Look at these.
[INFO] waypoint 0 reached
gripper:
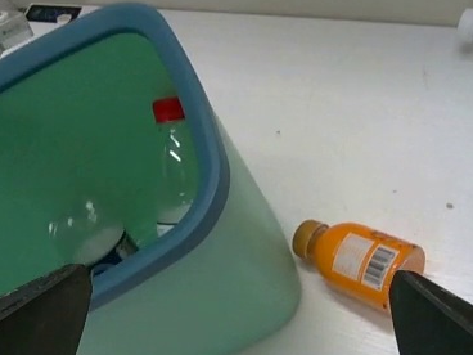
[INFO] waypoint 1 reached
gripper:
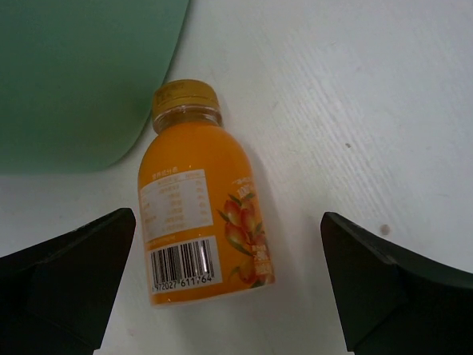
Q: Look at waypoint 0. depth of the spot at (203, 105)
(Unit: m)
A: 0.298 meters
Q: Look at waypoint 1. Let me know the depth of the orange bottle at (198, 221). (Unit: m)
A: 0.133 meters
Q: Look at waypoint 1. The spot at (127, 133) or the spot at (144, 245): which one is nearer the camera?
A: the spot at (144, 245)
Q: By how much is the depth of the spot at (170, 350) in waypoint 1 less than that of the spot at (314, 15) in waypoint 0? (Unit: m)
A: 0.445 meters
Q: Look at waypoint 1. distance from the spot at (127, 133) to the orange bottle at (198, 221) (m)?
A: 0.092 meters
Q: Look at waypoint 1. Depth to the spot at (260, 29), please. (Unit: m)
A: 0.201 meters
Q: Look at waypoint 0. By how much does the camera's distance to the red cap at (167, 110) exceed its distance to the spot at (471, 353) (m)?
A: 0.332 meters
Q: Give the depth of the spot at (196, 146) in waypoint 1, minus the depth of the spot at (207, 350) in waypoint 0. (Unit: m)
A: -0.285 meters
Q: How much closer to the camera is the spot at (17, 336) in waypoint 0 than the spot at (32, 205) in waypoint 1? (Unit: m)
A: 0.122 meters
